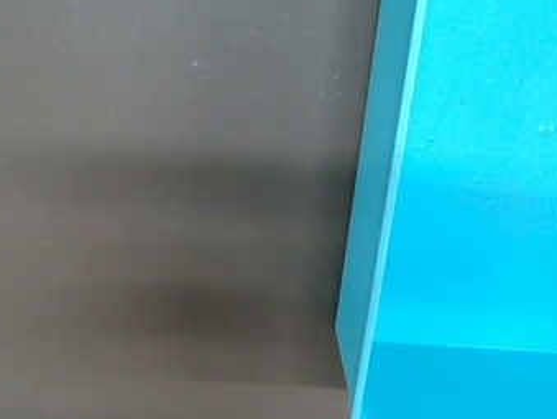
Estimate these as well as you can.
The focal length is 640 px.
(1) depth from camera for the bin at (541,125)
Give it in inches. Answer in a sentence.
Solution: Judging by eye, the bin at (541,125) is 16.2 in from the camera.
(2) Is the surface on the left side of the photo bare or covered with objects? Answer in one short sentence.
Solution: The surface on the left is bare.
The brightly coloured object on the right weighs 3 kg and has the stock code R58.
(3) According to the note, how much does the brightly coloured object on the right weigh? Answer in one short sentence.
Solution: It weighs 3 kg.
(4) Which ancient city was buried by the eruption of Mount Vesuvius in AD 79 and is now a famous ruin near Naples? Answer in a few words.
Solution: Pompeii
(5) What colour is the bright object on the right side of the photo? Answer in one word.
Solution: Blue
(6) How far is point (242,255) away from point (506,101) in inches? Answer in a sentence.
Solution: The direct distance between point (242,255) and point (506,101) works out to 7.4 in.
(7) So how far is the bin at (541,125) from point (372,280) in inches? Answer in a sentence.
Solution: The estimated distance from point (372,280) to the bin at (541,125) is 6.5 in.
(8) Which of point (372,280) and point (242,255) is the camera farther from? Answer in a sentence.
Solution: Between point (242,255) and point (372,280), the one that lies farther from the camera is point (242,255).
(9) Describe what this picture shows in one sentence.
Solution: A bright blue, straight-edged object that looks like part of a bin stands on the right beside a plain grey-brown surface with soft dark shadows.
